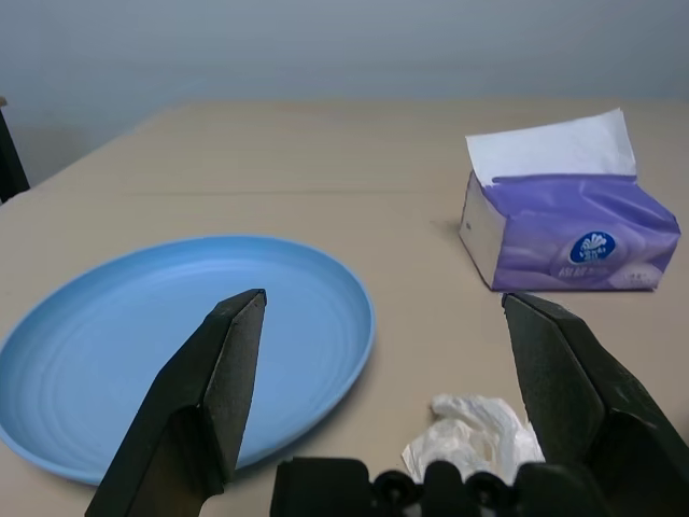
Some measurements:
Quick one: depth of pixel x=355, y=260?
Approx. 33.3 cm.
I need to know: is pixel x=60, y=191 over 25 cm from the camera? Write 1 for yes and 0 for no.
1
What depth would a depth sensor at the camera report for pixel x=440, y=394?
Approx. 21.0 cm.
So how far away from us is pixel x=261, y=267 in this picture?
Approx. 29.7 cm.
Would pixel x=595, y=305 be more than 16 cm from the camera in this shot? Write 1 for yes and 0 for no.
1
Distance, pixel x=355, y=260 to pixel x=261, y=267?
Approx. 7.6 cm.
